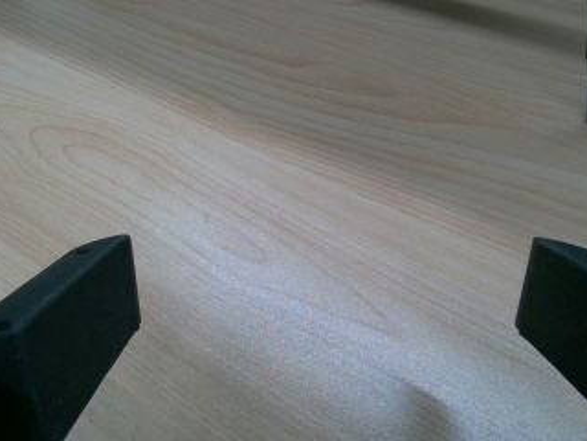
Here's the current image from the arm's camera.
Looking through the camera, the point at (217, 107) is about 172 millimetres away.
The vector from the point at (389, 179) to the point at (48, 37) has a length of 189 millimetres.
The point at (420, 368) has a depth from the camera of 102 millimetres.
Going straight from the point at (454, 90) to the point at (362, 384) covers 155 millimetres.
